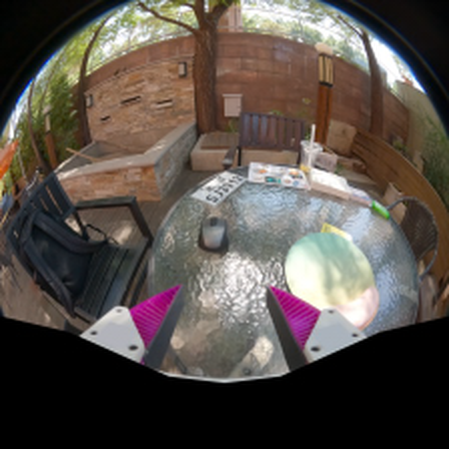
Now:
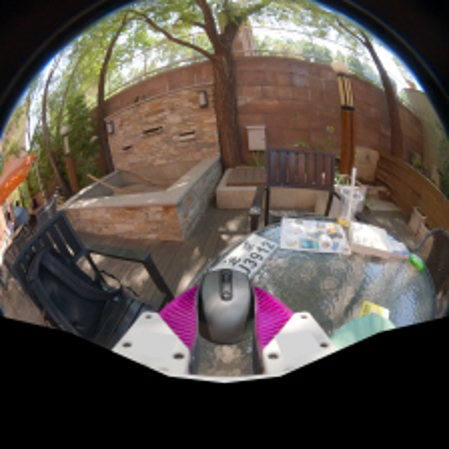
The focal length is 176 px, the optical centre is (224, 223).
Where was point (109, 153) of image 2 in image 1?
[87, 125]
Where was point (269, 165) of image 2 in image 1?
[242, 126]
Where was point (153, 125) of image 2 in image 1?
[131, 95]
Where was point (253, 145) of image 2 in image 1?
[229, 112]
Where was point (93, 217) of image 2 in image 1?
[73, 187]
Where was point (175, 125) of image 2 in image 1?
[153, 94]
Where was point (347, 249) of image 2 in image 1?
[307, 186]
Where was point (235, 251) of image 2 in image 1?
[210, 183]
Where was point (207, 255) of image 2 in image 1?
hidden
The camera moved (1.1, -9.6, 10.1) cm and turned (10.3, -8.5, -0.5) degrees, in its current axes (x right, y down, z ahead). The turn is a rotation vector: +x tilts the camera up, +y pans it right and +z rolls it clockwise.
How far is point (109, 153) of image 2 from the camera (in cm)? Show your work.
Same point in image 1: (87, 125)
Lens distortion: too large to triangulate
Estimated depth ≈ 332.6 cm
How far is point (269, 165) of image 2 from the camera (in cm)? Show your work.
Same point in image 1: (242, 126)
Lens distortion: too large to triangulate
Estimated depth ≈ 107.0 cm
